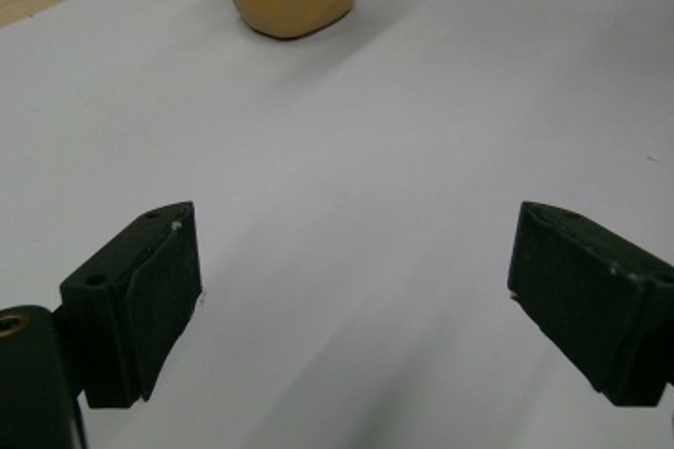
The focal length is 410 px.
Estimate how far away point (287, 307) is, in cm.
15.3
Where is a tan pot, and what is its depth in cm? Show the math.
Position in the image: (285, 19)
Endpoints: (244, 19), (337, 19)
Apparent span = 337 − 244 = 93 px
True span ≈ 6.0 cm
Depth = focal length × true span ÷ apparent span = 410 × 6.0 ÷ 93 = 26.5 cm
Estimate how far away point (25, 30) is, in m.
0.275
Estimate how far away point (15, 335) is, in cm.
6.4
